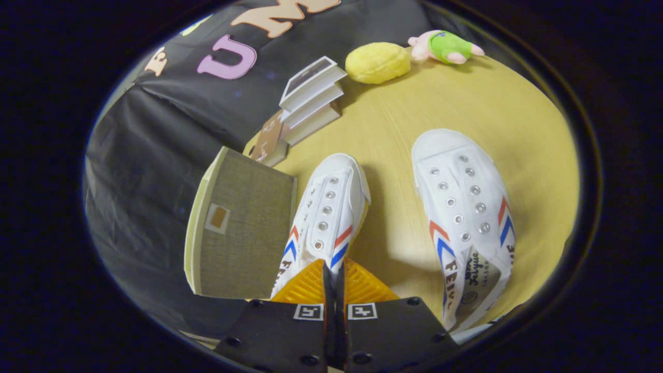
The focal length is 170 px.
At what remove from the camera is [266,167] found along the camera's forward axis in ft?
0.988

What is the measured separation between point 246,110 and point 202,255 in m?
0.922

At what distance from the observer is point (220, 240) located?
18.6cm

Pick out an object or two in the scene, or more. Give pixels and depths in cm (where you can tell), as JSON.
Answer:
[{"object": "white sneaker", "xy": [327, 207]}, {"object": "yellow plush", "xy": [377, 63]}, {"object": "pink-and-green plush toy", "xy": [445, 47]}, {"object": "table", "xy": [518, 119]}, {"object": "grey fabric storage box", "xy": [243, 233], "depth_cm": 22.2}]

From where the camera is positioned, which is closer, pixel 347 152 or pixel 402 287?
pixel 402 287

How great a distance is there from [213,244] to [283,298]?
16.4cm

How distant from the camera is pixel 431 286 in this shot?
14.2 cm

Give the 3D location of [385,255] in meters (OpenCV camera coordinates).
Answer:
(0.063, 0.089, 0.193)

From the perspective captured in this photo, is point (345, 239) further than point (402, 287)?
No

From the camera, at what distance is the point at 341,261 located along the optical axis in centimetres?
12.6

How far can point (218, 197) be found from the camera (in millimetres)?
203

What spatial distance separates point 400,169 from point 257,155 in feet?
1.416

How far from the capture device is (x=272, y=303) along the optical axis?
0.065 metres

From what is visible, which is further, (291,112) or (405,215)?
(291,112)

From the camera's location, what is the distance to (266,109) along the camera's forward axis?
30.31 inches

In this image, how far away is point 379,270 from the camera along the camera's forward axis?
7.46 inches

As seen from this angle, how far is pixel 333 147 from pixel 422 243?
0.831ft

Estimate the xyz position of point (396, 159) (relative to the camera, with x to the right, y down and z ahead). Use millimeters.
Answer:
(89, -56, 233)
